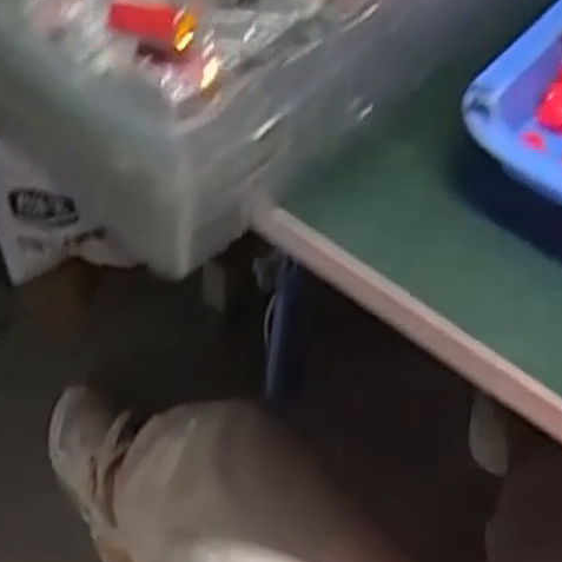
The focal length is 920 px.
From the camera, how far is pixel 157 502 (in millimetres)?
635

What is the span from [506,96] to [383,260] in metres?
0.096

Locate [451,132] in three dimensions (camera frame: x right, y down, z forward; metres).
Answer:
(0.077, -0.068, 0.413)

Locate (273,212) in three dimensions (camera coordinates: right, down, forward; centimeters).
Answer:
(-0.3, -3.0, 39.7)

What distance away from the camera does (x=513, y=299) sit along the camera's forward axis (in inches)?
15.80

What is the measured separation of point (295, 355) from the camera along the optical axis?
0.664 metres

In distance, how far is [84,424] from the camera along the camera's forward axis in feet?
3.385

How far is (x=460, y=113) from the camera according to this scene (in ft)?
1.347

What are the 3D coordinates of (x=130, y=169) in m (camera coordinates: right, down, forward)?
(-0.054, -0.041, 0.326)

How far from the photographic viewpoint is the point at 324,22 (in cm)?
35.3

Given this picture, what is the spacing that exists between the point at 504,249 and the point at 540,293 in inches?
0.95

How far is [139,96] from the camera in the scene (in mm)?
303

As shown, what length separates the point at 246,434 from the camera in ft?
2.123

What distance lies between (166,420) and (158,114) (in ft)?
1.857

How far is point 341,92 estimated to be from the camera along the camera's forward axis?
0.375 metres
